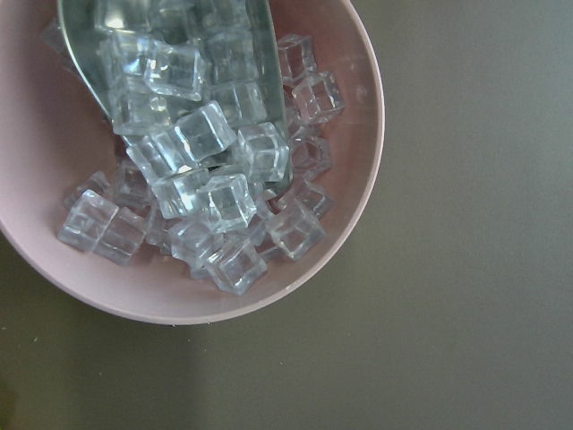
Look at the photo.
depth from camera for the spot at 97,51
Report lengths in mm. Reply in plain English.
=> That's 208 mm.
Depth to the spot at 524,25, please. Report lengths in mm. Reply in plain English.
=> About 301 mm from the camera.
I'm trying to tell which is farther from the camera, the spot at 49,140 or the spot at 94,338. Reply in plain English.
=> My answer is the spot at 94,338.
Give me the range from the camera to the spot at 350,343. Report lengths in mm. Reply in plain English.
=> Its depth is about 312 mm.
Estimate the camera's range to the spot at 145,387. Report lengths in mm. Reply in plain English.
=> Looks like 306 mm.
